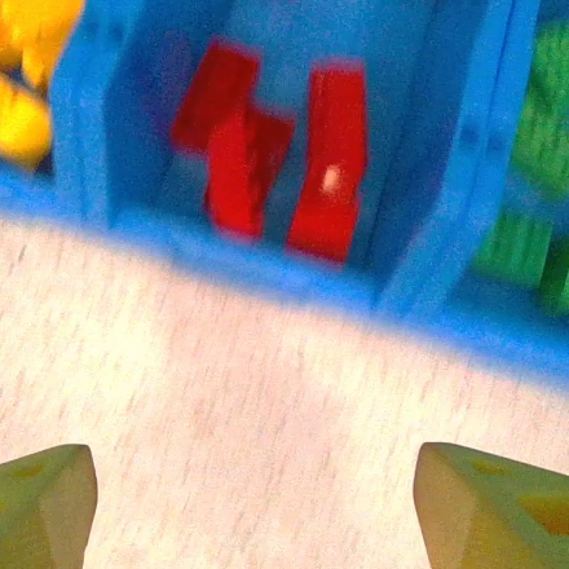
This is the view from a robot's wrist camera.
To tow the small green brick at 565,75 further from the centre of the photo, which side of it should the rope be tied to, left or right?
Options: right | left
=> right
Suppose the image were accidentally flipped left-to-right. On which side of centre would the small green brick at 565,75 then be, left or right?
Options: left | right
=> left
